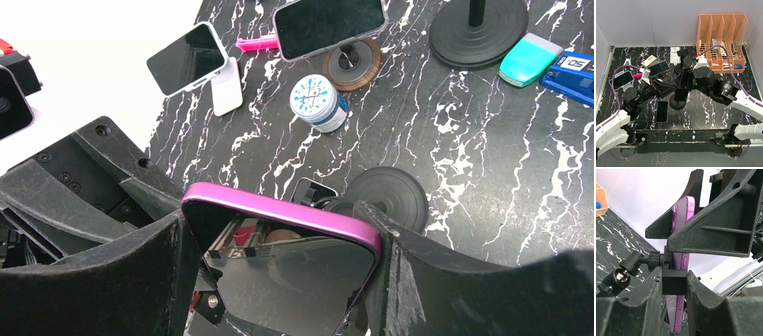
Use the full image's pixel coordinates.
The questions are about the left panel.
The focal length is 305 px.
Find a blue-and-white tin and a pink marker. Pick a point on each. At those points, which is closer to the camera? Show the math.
Blue-and-white tin: at (319, 103), depth ≈ 41.0 cm
Pink marker: at (256, 43), depth ≈ 55.3 cm
Comparison: 41.0 < 55.3
Closer: blue-and-white tin
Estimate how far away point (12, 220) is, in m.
0.164
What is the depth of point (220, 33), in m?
0.631
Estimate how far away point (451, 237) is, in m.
0.369
